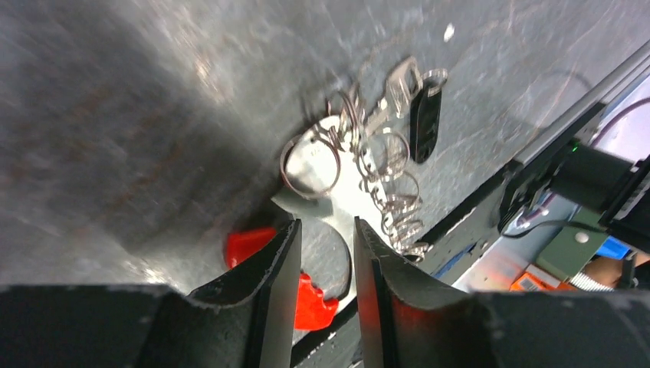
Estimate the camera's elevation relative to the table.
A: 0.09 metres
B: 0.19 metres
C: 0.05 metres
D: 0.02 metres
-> A
